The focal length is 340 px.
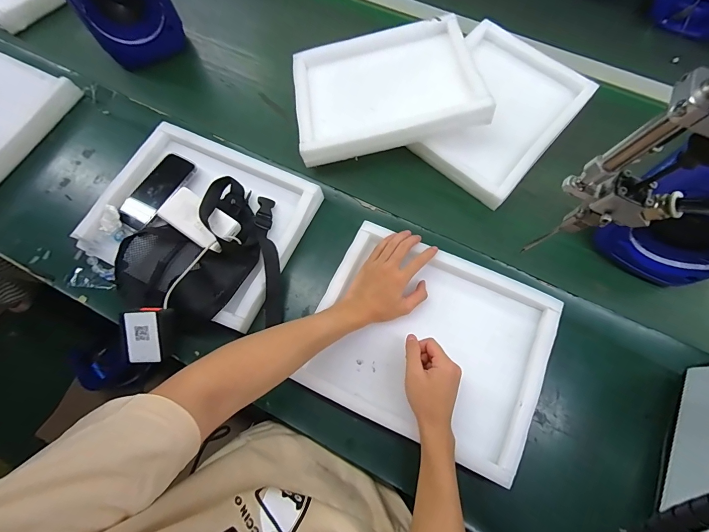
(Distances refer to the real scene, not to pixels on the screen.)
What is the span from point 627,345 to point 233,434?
26.83 inches

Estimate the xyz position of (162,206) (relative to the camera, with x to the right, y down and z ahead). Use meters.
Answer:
(-0.346, -0.108, 0.611)

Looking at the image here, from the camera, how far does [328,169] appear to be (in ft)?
2.268

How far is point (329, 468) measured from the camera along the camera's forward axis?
541mm

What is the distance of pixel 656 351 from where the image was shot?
0.548 meters

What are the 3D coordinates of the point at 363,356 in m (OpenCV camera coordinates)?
(0.015, 0.143, 0.545)

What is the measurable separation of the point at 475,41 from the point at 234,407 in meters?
0.862

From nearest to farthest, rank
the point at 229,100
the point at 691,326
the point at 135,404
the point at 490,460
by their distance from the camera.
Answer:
the point at 135,404 < the point at 490,460 < the point at 691,326 < the point at 229,100

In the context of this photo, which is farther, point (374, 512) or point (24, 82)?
point (24, 82)

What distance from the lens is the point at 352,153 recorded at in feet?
2.057

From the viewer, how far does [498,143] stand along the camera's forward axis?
86.2 centimetres

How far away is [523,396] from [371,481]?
0.281 m

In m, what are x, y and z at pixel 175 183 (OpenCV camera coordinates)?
(-0.332, -0.155, 0.629)

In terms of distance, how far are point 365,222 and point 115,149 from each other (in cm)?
55.0

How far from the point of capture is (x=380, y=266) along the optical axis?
54.4 cm

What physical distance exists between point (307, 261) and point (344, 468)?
1.145 ft

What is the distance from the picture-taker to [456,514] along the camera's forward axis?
1.394 ft

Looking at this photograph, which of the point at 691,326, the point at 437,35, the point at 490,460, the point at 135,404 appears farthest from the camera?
the point at 437,35

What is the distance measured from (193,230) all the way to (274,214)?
0.456ft

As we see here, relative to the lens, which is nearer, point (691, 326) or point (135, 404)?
point (135, 404)

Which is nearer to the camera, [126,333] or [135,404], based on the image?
[135,404]

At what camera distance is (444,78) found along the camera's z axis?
673 millimetres

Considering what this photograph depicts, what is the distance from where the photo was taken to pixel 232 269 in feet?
1.872
